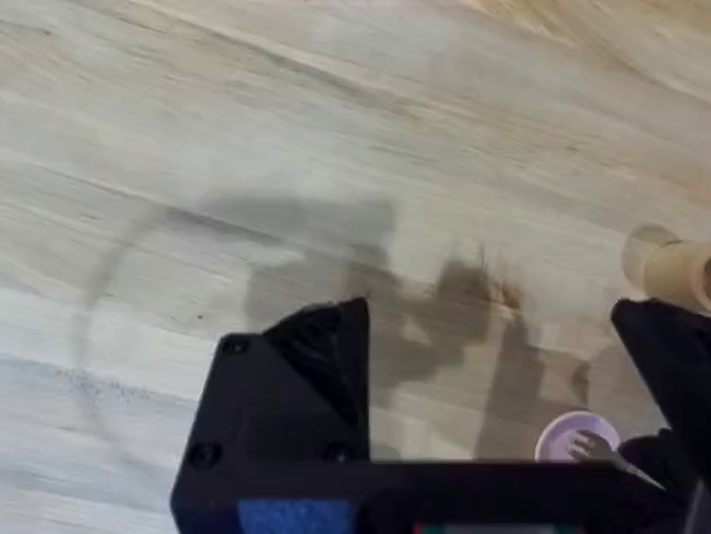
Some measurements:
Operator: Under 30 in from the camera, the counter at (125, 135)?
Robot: Yes
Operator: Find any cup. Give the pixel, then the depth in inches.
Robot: (701, 275), 18 in
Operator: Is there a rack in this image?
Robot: No
